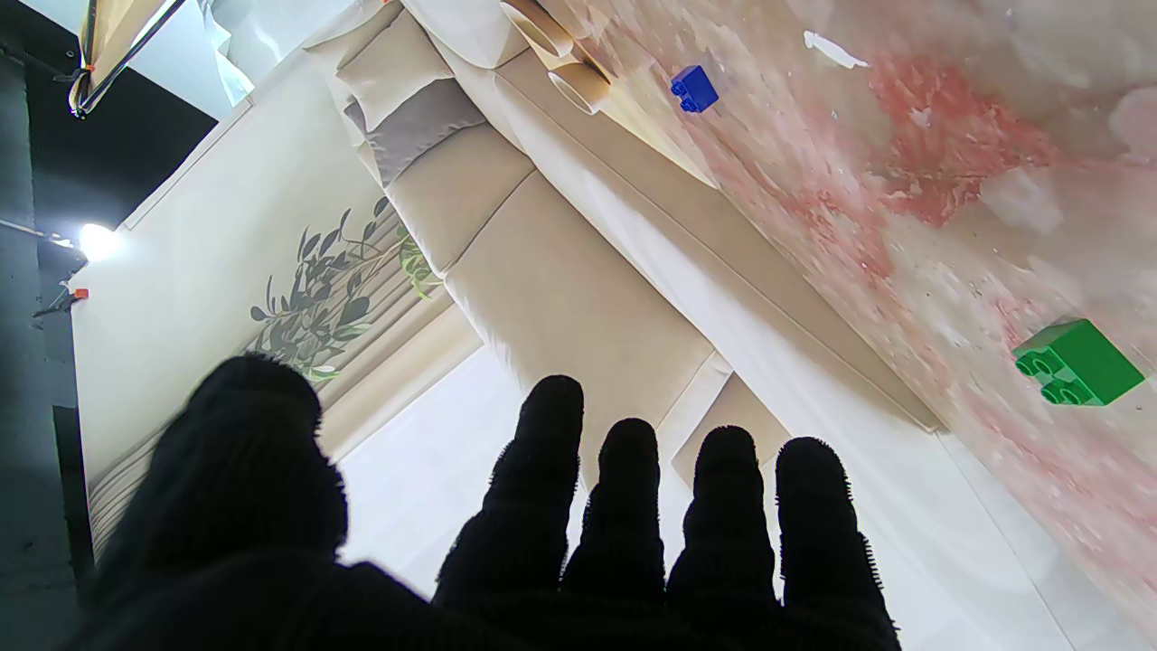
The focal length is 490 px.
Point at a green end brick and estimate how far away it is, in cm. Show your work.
Location: (1082, 372)
Edges: (1045, 398), (1105, 338)
Size in the image = √((1105 − 1045)² + (398 − 338)²) = 85 px
True size ≈ 3.5 cm
Depth = focal length × true size / size in the image = 490 × 3.5 / 85 = 20.2 cm
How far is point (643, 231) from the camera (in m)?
0.582
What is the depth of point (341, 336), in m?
0.706
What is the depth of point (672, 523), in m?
0.517
